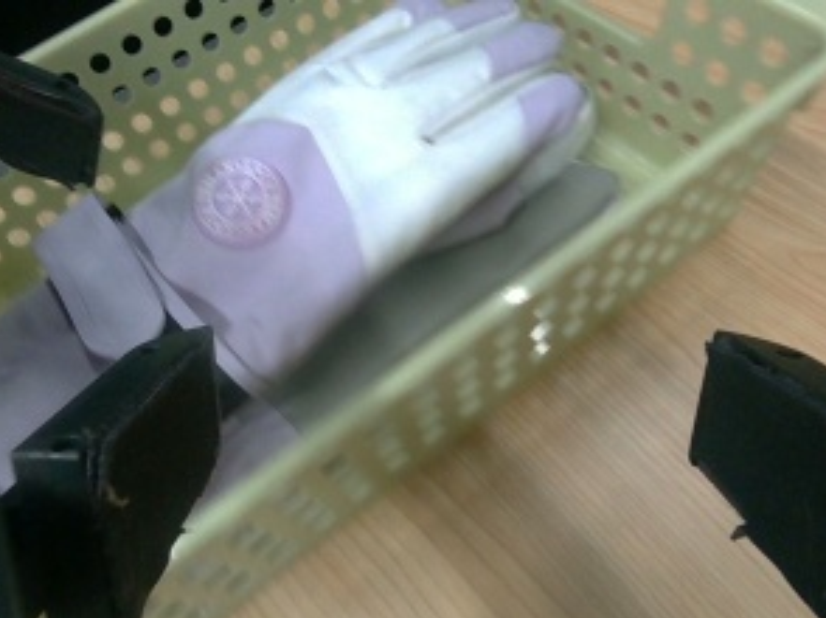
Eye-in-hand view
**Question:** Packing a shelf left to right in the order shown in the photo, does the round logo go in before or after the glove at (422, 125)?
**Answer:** Before.

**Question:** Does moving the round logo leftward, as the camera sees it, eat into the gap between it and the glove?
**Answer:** No.

